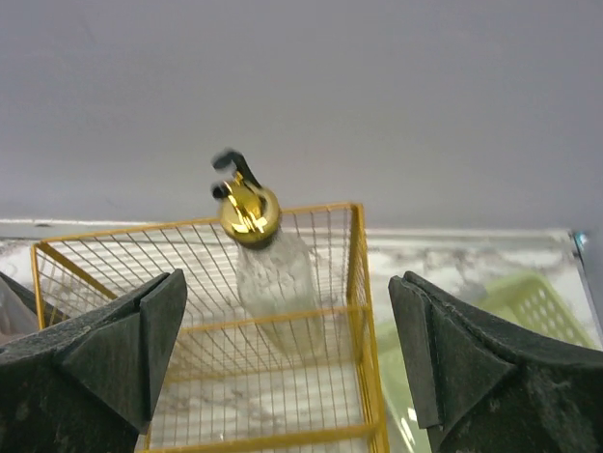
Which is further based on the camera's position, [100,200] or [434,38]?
[100,200]

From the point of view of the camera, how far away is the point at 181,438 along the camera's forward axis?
425mm

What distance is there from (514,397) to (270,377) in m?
0.422

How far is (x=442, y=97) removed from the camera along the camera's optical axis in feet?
1.109

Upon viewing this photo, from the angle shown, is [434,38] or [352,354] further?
[352,354]

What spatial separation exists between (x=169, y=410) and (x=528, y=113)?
0.499m

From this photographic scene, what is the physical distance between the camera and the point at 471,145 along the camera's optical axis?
1.281ft

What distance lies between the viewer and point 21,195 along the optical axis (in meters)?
0.541

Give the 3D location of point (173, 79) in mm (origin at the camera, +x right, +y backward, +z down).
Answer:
(-114, -336, -130)

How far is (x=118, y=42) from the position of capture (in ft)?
1.010

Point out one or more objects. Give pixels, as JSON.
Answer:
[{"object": "wire basket", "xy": [359, 287]}]

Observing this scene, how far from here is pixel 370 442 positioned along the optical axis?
1.309ft

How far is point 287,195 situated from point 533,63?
0.291m

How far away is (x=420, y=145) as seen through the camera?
39.3cm

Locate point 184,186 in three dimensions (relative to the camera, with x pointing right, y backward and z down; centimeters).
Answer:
(-15.0, -48.7, -5.1)

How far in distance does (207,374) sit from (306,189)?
0.256 metres

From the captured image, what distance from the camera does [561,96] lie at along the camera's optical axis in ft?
1.094
